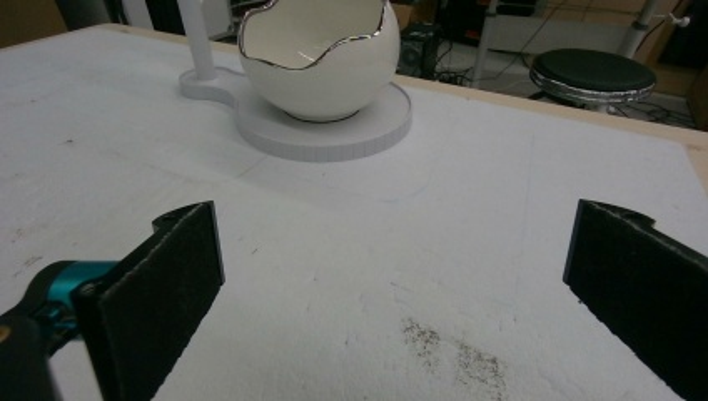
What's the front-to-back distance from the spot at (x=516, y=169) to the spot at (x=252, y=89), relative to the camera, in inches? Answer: 3 in
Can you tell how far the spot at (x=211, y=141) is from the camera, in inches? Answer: 12 in
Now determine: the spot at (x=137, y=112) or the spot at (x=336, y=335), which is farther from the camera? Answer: The spot at (x=137, y=112)
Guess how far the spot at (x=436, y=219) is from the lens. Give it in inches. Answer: 10 in
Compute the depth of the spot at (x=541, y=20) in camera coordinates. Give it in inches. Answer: 60 in
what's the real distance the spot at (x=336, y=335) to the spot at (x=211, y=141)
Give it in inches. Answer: 8 in
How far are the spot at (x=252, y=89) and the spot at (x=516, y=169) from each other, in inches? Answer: 10 in
